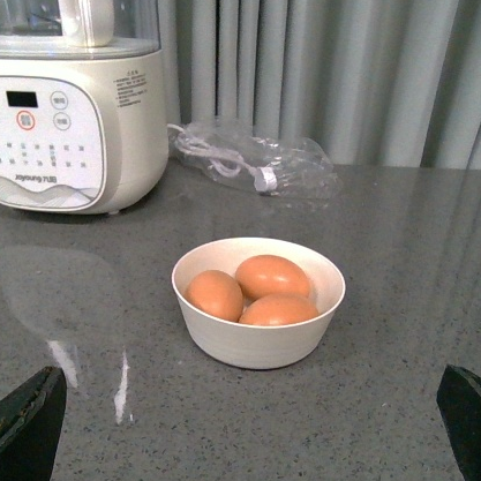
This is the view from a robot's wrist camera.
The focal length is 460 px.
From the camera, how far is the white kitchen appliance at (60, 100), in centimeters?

42.3

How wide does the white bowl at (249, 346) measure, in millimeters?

105

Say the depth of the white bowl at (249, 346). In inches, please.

11.2

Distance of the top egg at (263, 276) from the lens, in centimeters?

33.9

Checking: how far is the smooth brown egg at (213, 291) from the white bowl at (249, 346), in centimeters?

4.9

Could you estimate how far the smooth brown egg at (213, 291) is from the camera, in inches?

12.3

